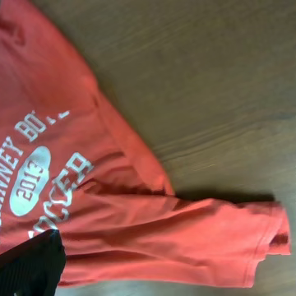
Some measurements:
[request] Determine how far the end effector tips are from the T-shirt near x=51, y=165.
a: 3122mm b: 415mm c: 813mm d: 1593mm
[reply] b: 415mm
